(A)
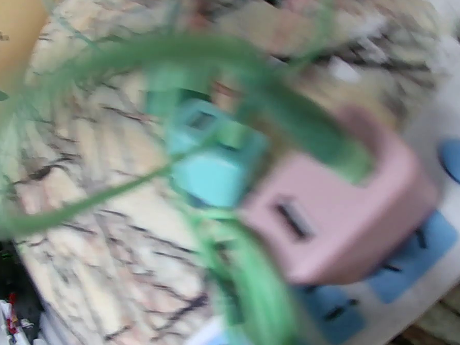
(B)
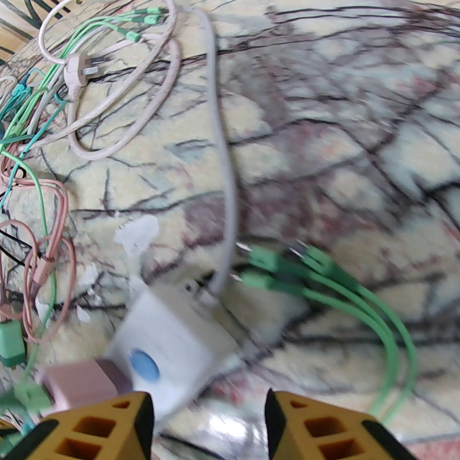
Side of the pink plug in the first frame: right.
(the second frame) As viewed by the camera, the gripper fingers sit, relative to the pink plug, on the right.
